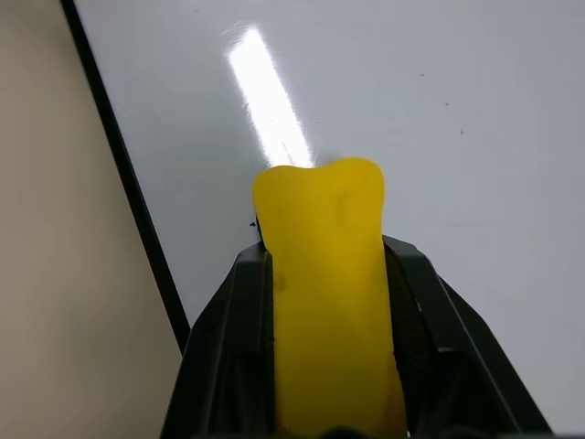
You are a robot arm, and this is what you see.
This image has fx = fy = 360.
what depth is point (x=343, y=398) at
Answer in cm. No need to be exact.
Looks like 7 cm.

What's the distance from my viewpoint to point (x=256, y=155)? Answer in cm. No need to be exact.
I'd say 12 cm.

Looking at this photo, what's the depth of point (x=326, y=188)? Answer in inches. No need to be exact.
Depth: 3 in.

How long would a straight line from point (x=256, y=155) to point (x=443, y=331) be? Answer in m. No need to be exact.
The distance is about 0.08 m.

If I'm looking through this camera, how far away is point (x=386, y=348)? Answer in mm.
It's 71 mm away.

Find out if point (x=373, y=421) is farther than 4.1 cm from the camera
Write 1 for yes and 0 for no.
1

